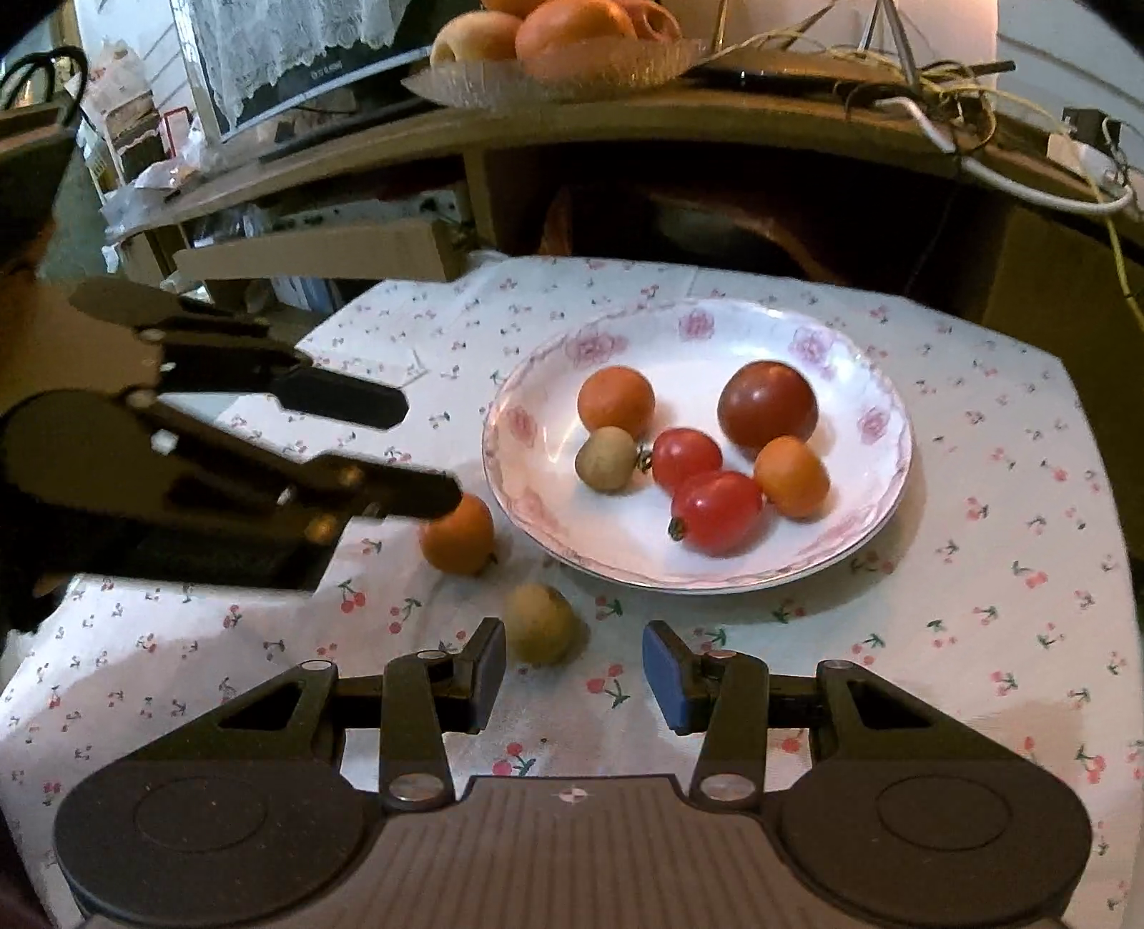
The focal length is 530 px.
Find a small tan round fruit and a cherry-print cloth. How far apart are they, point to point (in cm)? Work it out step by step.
Small tan round fruit: pixel (538, 617), depth ≈ 17.7 cm
Cherry-print cloth: pixel (991, 598), depth ≈ 16.3 cm
Difference across the image ≈ 18.0 cm
Depth difference = 17.7 - 16.3 = 1.4 cm
Distance = √(difference across the image² + depth difference²) = √(18.0² + 1.4²) = 18.1 cm
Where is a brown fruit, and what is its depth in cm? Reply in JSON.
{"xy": [768, 401], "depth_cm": 19.9}
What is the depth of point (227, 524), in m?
0.092
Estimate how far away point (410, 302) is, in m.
0.401
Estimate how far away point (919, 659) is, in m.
0.157
